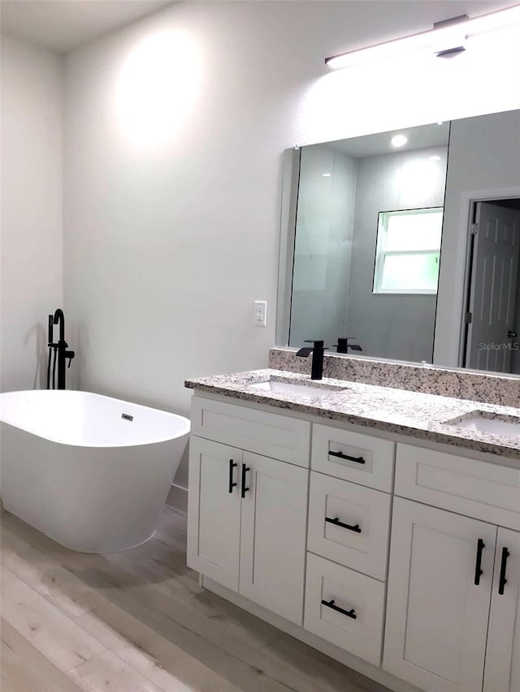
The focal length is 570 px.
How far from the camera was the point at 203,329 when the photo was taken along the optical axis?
10.1ft

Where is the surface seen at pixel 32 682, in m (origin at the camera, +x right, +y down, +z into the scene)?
(-0.72, 1.06, 1.80)

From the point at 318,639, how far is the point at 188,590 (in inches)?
24.7

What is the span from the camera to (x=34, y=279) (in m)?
3.87

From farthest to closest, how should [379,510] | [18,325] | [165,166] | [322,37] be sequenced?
1. [18,325]
2. [165,166]
3. [322,37]
4. [379,510]

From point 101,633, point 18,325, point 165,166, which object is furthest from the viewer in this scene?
point 18,325

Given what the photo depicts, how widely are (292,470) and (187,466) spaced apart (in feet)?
4.59

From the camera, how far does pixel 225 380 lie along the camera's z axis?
231 centimetres

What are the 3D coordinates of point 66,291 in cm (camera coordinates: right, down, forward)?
(-136, -38, 402)

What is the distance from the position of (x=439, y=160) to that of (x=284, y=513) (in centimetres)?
143

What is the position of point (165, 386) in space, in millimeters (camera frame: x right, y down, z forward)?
(-551, 237, 3328)

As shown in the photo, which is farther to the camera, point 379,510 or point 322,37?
point 322,37

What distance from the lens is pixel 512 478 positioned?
146cm

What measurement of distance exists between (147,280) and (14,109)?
146 centimetres

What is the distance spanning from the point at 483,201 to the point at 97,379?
106 inches

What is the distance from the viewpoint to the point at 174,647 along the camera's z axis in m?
2.00

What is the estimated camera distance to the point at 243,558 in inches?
83.8

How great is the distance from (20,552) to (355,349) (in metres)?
1.80

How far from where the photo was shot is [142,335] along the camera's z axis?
344 cm

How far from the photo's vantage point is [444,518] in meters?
1.58

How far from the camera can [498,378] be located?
2053mm

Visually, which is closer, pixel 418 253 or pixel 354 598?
pixel 354 598

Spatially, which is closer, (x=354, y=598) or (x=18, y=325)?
(x=354, y=598)
